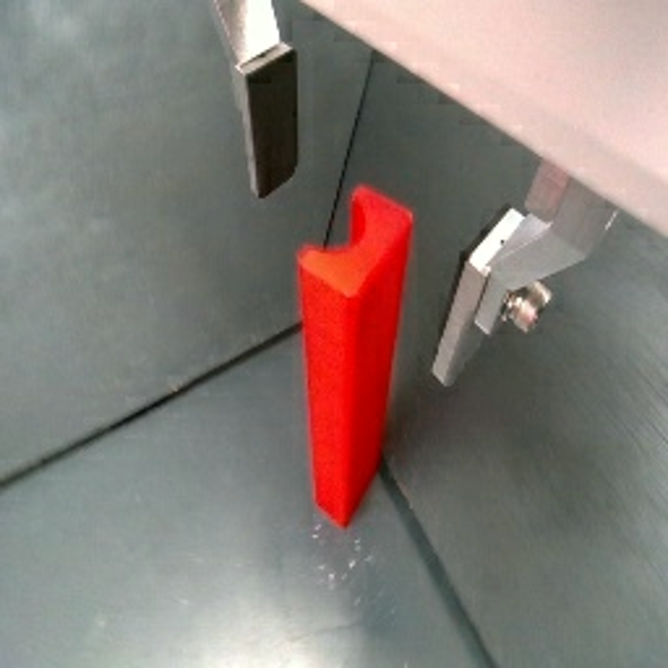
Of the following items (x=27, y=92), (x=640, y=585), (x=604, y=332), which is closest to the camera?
(x=640, y=585)

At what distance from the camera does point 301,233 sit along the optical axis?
304mm

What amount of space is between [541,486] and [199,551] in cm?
18.8

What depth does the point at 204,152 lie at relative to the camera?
0.905 ft

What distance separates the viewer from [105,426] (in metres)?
0.273

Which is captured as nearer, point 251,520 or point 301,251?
point 251,520

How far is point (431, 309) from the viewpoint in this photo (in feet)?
0.817

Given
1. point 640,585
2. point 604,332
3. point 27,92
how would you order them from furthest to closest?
point 27,92 > point 604,332 > point 640,585

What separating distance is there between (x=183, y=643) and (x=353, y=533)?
102 millimetres

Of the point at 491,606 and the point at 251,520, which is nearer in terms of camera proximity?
the point at 491,606

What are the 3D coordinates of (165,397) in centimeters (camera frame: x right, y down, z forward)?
(-11.4, 3.2, 28.9)

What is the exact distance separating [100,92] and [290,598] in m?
0.256

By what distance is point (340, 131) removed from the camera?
307 millimetres

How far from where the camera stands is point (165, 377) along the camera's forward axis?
0.282m

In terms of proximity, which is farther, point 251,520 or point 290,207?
point 290,207

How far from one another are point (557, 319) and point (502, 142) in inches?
3.37

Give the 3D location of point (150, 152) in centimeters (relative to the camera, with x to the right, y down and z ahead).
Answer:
(-11.5, -9.0, 26.5)

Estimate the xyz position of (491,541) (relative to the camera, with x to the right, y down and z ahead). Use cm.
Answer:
(8.5, 7.9, 20.9)

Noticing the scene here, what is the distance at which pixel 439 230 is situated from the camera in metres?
0.253

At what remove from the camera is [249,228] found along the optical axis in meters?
0.291

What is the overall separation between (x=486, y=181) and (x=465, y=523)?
0.146 metres

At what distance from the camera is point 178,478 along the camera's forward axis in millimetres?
260

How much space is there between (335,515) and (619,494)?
0.463 ft
